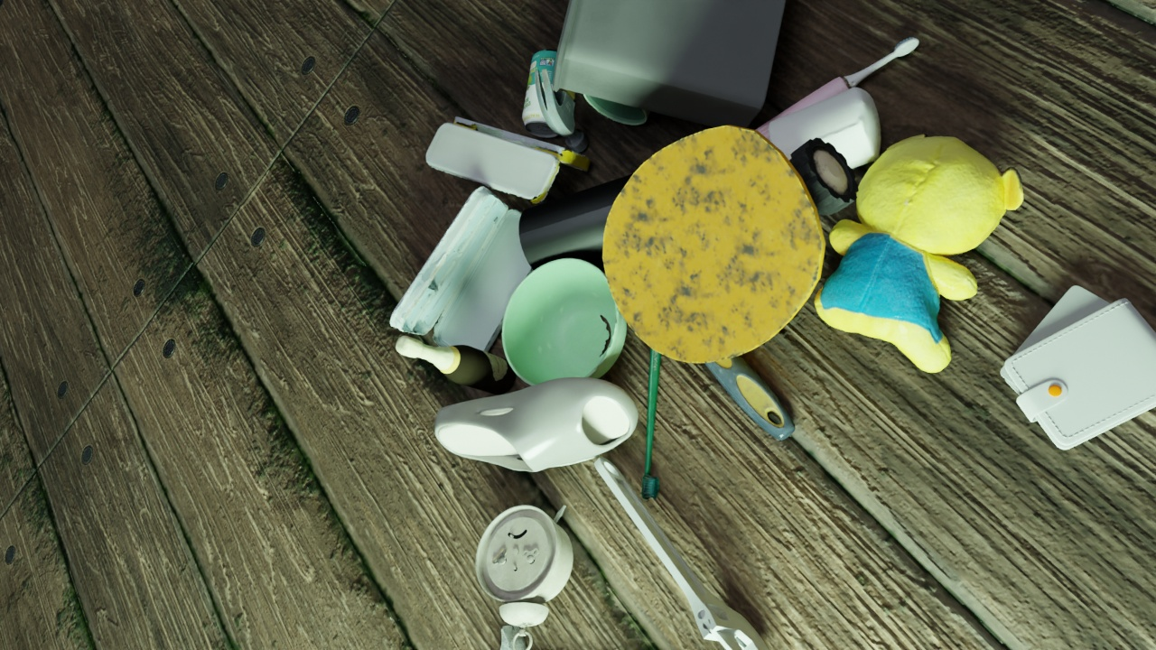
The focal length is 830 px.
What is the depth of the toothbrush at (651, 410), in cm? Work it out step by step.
Opposite edges: (652, 350), (650, 499)
Physical span across the view ≈ 16.2 cm
Apparent span = √((652 - 650)² + (499 - 350)²) = 149 px
Distance = focal length · physical span / apparent span = 830 · 16.2 / 149 = 90.2 cm
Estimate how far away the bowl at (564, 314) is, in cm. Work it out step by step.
Opposite edges: (564, 258), (564, 378)
Physical span across the view ≈ 13.7 cm
Apparent span = 378 - 258 = 120 px
Distance = focal length · physical span / apparent span = 830 · 13.7 / 120 = 94.8 cm
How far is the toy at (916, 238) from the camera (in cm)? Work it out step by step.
Opposite edges: (959, 139), (868, 337)
Physical span across the view ≈ 20.4 cm
Apparent span = √((959 - 868)² + (337 - 139)²) = 218 px
Distance = focal length · physical span / apparent span = 830 · 20.4 / 218 = 77.7 cm
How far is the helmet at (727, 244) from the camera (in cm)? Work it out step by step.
Opposite edges: (713, 127), (713, 362)
Physical span across the view ≈ 23.0 cm
Apparent span = 362 - 127 = 235 px
Distance = focal length · physical span / apparent span = 830 · 23.0 / 235 = 81.2 cm
